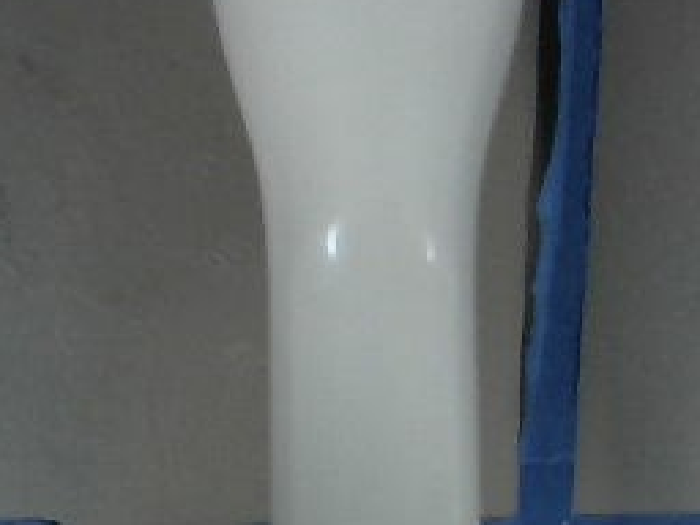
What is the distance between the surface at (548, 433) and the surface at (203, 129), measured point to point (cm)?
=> 8 cm
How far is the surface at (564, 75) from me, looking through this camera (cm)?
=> 21 cm
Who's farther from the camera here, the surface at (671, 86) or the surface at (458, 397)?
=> The surface at (671, 86)
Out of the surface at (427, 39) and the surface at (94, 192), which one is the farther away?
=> The surface at (94, 192)
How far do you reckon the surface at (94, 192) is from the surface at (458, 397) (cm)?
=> 9 cm
